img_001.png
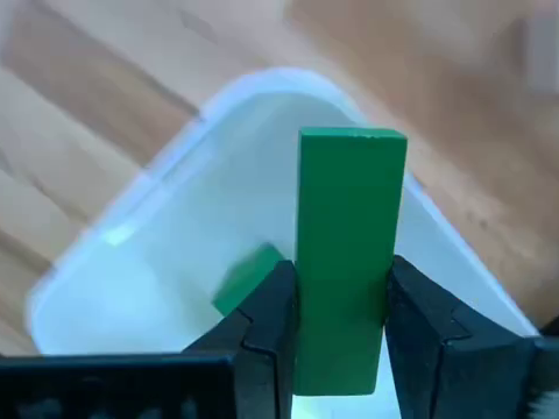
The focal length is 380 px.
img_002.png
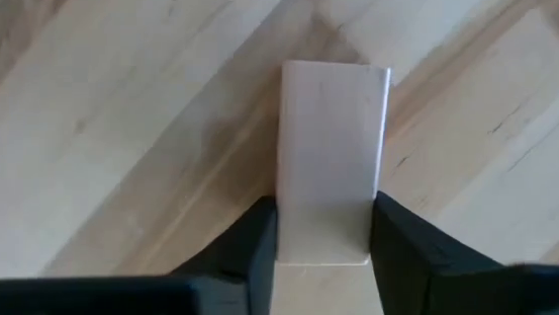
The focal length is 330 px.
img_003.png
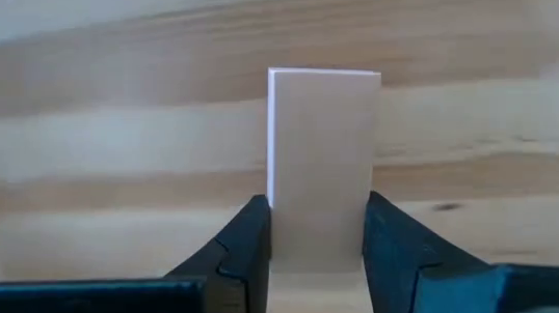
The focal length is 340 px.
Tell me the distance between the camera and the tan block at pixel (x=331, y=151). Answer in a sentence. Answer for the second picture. The estimated depth of the tan block at pixel (x=331, y=151) from the camera is 0.094 m.
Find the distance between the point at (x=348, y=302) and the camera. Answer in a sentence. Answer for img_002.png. From where the picture was taken, the point at (x=348, y=302) is about 0.124 m away.
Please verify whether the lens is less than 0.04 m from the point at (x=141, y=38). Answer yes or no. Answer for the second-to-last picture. no
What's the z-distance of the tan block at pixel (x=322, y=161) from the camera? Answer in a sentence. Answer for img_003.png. The camera sees the tan block at pixel (x=322, y=161) at a depth of 0.096 m.
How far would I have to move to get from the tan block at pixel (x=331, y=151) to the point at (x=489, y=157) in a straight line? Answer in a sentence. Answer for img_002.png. The tan block at pixel (x=331, y=151) and the point at (x=489, y=157) sit about 0.061 m from each other.
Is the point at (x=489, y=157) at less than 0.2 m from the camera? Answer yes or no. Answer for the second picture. yes
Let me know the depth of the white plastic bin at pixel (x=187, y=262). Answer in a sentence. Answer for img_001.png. Along the camera's viewing axis, the white plastic bin at pixel (x=187, y=262) is 0.218 m out.
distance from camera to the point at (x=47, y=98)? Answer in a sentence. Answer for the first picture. The distance from the camera to the point at (x=47, y=98) comes out to 0.198 m.
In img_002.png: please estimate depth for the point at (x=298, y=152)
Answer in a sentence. Seen from the camera, the point at (x=298, y=152) lies at a depth of 0.094 m.
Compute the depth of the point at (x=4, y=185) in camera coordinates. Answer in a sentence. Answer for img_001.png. The range from the camera to the point at (x=4, y=185) is 0.222 m.
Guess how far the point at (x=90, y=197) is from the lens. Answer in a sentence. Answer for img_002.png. The image puts the point at (x=90, y=197) at a depth of 0.110 m.
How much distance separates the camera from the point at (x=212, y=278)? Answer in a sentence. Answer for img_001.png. From where the picture was taken, the point at (x=212, y=278) is about 0.218 m away.
